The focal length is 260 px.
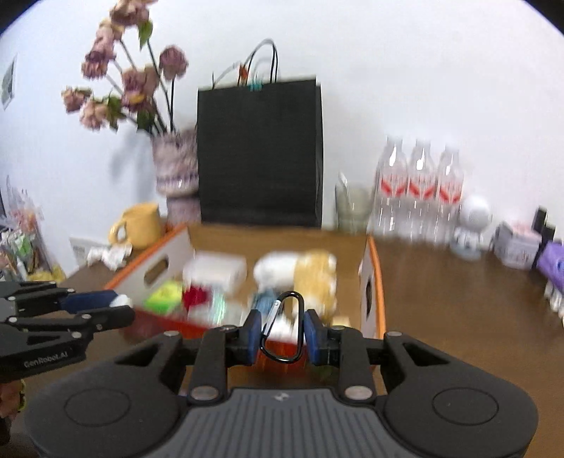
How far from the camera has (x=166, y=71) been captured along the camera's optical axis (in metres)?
0.376

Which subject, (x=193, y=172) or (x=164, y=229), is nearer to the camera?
(x=193, y=172)

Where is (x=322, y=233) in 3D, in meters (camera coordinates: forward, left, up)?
(0.416, -0.061, 0.032)

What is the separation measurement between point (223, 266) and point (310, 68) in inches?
17.74

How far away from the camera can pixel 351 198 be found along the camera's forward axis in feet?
1.832

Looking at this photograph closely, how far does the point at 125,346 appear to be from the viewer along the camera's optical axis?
0.290m

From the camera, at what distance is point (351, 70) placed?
0.442 meters

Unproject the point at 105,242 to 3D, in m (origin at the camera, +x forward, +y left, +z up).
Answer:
(0.922, 0.754, 0.046)

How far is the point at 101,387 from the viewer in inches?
1.88

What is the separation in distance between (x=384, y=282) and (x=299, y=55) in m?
0.500

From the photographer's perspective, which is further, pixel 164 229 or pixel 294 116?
pixel 164 229

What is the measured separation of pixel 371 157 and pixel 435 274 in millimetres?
283

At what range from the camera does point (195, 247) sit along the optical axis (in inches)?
19.14

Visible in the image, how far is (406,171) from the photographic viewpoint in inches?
18.58

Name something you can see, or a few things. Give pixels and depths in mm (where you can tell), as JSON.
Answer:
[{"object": "plush toy", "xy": [300, 271], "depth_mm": 355}, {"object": "white case", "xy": [217, 270], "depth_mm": 382}, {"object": "box", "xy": [372, 278]}, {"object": "black bag", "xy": [259, 152], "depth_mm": 473}, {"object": "black carabiner", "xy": [284, 326]}, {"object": "brown table", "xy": [458, 299], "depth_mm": 358}]

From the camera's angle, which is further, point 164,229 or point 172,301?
point 164,229

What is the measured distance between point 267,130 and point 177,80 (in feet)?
1.158

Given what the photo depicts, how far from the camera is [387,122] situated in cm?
47.6
